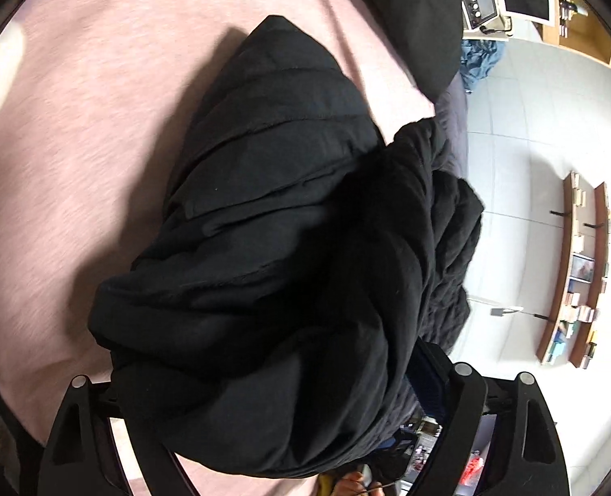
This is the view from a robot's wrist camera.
the spot at pixel (491, 209)-the spot at pixel (405, 306) closer to camera = The spot at pixel (405, 306).
the spot at pixel (473, 312) observed depth = 1.32 m.
Euclidean distance the spot at pixel (496, 309) to the spot at pixel (491, 209) = 0.65 m.
